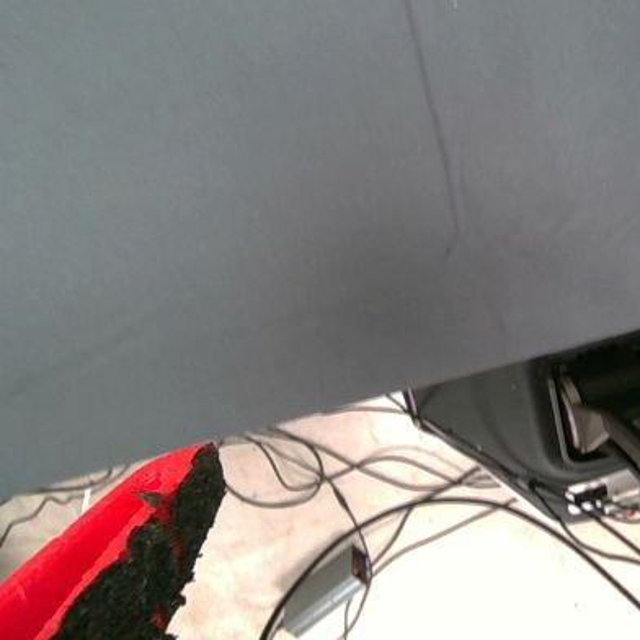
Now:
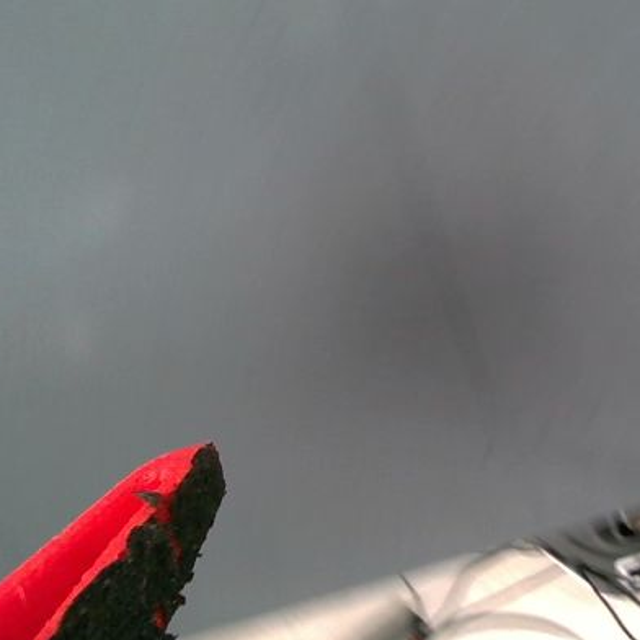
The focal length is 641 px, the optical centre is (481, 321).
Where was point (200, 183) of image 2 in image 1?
out of view
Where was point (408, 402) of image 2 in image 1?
[364, 188]
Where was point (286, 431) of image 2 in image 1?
[220, 213]
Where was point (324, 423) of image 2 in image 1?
[265, 206]
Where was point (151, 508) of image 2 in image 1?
on the gripper
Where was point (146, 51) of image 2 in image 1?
out of view
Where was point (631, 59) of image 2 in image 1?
out of view
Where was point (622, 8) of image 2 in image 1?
out of view
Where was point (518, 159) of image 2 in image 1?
out of view
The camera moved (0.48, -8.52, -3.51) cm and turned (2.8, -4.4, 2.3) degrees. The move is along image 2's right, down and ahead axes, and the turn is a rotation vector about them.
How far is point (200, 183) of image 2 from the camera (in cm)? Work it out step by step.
In image 1: out of view, so can't triangulate
Depth ≈ 27.7 cm
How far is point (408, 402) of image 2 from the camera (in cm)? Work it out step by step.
In image 1: (364, 188)
Lens distortion: small
Without the rotation = (364, 188) rotated by (-2.8, 4.4, -2.3) degrees = (411, 225)
Disparity in y = 225 − 402 = -177 px
Pixels from centre = 225 − 321 = -96 px
Depth = (focal length × move down − pixels from centre × move ahead) / disparity = (641 × (-8.52) − (-96) × (-3.51)) / (-177) = (-5461.32 − 336.96) / (-177) = -5798.28 / (-177) = 32.8 cm
